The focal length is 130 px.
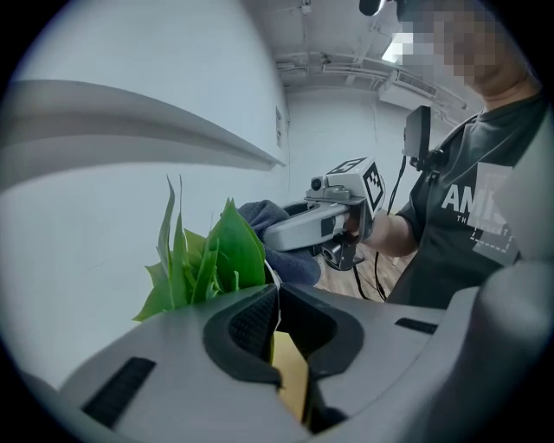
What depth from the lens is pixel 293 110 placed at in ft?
6.857

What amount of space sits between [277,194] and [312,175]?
79.6 cm

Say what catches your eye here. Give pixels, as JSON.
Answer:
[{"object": "green leafy potted plant", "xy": [220, 255]}]

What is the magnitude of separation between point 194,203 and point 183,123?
0.379m

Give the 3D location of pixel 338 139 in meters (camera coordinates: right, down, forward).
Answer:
(1.129, -1.521, 2.053)

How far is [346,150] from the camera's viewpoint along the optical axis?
2.066m

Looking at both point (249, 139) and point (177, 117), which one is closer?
point (177, 117)

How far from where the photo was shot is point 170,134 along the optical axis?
39.5 centimetres

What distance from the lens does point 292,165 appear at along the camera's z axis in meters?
2.413

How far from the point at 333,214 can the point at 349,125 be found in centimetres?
284.2

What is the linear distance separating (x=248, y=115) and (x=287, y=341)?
124.3 cm

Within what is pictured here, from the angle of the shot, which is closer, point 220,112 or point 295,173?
point 220,112

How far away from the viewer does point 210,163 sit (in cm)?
68.8

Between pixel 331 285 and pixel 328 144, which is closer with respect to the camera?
pixel 331 285

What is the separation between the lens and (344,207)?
141mm

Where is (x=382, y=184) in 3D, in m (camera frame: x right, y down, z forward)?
(0.155, -0.055, 0.158)

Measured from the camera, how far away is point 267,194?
184.5 cm

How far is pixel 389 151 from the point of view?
183.3cm
